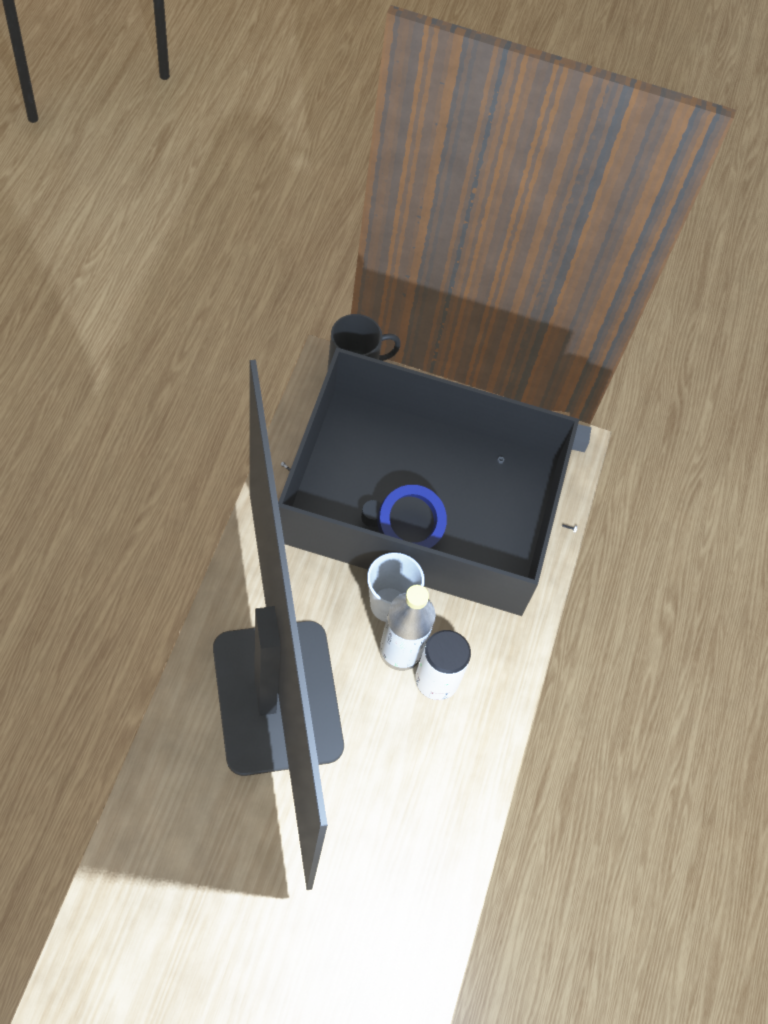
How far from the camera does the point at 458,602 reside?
1.906 m

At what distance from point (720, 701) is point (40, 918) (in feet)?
4.852

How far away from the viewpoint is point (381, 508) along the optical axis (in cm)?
190.4

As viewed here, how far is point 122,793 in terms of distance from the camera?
172.3 centimetres

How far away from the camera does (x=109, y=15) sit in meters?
3.471

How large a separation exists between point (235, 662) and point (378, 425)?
1.555 feet

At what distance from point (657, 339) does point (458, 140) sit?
1.189 meters

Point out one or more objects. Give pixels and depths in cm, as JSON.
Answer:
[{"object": "cup", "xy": [391, 581], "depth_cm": 188.5}]

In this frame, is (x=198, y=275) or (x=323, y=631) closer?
(x=323, y=631)

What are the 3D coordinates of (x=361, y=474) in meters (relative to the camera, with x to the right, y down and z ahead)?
(-0.036, -0.060, 1.990)

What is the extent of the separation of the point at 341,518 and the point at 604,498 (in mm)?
1122

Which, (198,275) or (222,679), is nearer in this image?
(222,679)

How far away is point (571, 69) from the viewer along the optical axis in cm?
191.2

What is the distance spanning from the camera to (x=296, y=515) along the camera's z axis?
182.6cm

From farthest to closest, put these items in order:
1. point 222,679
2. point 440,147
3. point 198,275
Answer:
point 198,275, point 440,147, point 222,679

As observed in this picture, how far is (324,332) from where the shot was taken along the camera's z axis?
9.994ft

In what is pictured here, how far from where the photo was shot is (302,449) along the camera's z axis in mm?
1866

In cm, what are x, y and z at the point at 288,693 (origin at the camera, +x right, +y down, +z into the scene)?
(-11.8, 22.5, 152.6)
